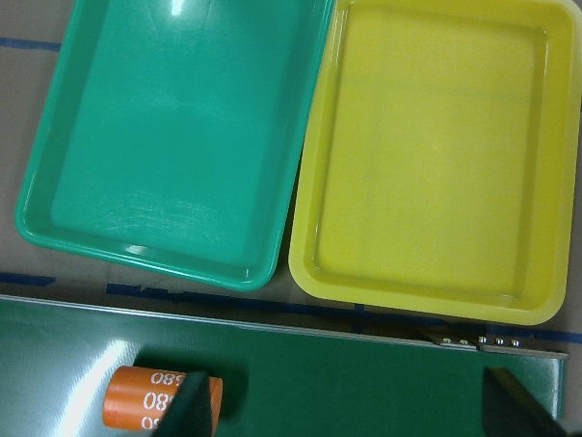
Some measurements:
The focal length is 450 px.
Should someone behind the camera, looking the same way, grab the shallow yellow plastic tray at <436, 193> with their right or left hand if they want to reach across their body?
Left.
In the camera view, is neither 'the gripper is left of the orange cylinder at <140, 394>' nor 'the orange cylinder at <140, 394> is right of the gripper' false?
No.
